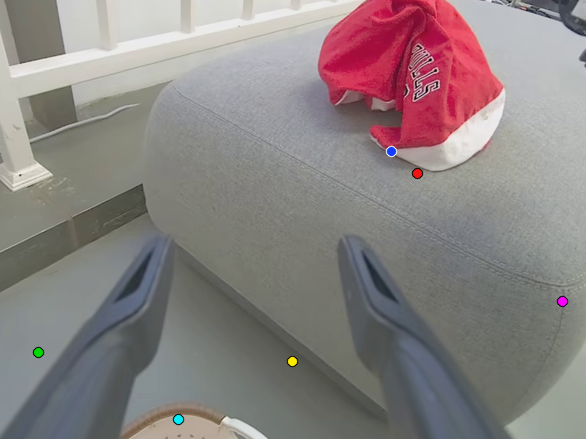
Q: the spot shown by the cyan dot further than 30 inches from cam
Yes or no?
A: no
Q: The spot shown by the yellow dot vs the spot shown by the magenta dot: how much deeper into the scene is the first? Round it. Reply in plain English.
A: Just about 9 inches.
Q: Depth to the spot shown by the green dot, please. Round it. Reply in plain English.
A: Maybe 20 inches.
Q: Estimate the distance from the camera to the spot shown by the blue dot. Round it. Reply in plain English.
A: Approximately 16 inches.
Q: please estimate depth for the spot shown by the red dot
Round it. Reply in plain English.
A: Its depth is about 16 inches.
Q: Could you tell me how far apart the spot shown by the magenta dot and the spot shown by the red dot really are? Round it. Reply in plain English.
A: Around 6 inches, point to point.
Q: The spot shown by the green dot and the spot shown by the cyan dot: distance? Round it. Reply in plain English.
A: Just about 11 inches.
